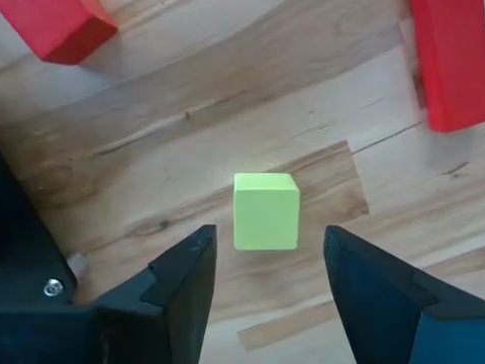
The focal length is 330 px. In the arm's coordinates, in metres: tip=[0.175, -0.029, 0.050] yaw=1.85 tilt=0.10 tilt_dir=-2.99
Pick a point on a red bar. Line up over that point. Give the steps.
Red bar: pixel (452, 63)
Where the gripper would land: (270, 215)
Offset right in the picture: about 0.084 m
Offset up in the picture: about 0.063 m
Picture right, in the arm's axes = (cos(yaw), sin(yaw)) = (cos(1.85), sin(1.85)) = (-0.276, 0.961)
Picture up, in the arm's axes = (-sin(yaw), cos(yaw)) = (-0.961, -0.276)
Move = offset right * picture right + offset up * picture up = 0.084 * (-0.276, 0.961) + 0.063 * (-0.961, -0.276) = (-0.084, 0.063) m
New position = tip + move = (0.175, -0.029) + (-0.084, 0.063) = (0.091, 0.034) m
Distance to move = sqrt((-0.084)^2 + 0.063^2) = 0.105 m
Already lined up (within 0.02 m)? 0.105 >= 0.02, so no
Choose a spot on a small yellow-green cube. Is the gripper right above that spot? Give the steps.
Small yellow-green cube: pixel (266, 210)
Where the gripper would land: (270, 215)
Offset right in the picture: about -0.001 m
Offset up in the picture: about 0.002 m
Picture right, in the arm's axes = (cos(yaw), sin(yaw)) = (cos(1.85), sin(1.85)) = (-0.276, 0.961)
Picture up, in the arm's axes = (-sin(yaw), cos(yaw)) = (-0.961, -0.276)
Move = offset right * picture right + offset up * picture up = -0.001 * (-0.276, 0.961) + 0.002 * (-0.961, -0.276) = (-0.002, -0.002) m
New position = tip + move = (0.175, -0.029) + (-0.002, -0.002) = (0.173, -0.031) m
Distance to move = sqrt((-0.002)^2 + (-0.002)^2) = 0.003 m
Lined up (within 0.02 m)? 0.003 < 0.02, so yes
